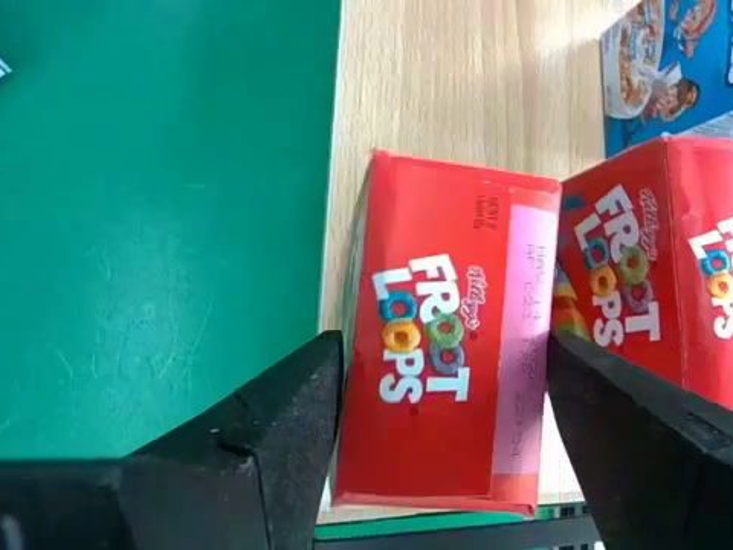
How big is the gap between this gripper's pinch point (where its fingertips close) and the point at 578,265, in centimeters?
6.8

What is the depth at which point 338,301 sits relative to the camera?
217 mm

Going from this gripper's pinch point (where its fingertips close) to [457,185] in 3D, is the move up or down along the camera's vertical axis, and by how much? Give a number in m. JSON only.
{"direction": "up", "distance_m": 0.037}

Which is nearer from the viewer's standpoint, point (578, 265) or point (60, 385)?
point (578, 265)

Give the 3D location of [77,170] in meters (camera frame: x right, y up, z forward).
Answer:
(-0.186, 0.068, 0.336)

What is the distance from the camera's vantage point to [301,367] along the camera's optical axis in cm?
8.6

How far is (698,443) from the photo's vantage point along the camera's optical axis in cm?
5.8

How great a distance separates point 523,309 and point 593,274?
0.06 m

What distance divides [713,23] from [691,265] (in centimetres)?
13.8

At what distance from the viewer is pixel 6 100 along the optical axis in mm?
331

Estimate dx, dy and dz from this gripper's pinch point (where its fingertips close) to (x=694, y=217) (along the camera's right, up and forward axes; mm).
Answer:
(60, 32, 6)

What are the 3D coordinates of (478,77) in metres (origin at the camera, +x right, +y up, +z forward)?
(0.056, 0.098, 0.241)

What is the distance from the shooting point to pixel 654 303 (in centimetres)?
12.2

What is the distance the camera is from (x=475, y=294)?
3.97 inches

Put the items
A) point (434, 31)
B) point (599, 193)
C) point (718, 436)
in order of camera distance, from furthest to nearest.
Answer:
point (434, 31), point (599, 193), point (718, 436)

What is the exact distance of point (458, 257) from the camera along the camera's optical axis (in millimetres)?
101

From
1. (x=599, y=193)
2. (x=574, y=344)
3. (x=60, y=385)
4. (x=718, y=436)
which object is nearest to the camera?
(x=718, y=436)

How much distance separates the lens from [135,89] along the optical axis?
34.7 centimetres

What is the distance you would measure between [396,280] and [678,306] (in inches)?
2.82

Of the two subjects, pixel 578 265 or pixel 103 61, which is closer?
pixel 578 265

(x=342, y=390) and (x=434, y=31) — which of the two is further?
(x=434, y=31)

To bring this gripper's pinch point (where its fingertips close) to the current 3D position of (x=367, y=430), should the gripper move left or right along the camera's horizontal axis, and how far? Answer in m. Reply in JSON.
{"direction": "left", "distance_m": 0.020}

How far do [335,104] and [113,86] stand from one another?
201 mm

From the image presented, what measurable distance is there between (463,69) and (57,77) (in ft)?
0.88

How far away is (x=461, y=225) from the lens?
4.02 inches

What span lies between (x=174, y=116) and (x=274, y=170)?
0.07m

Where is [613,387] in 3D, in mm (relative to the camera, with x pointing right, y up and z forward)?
(39, -18, 76)
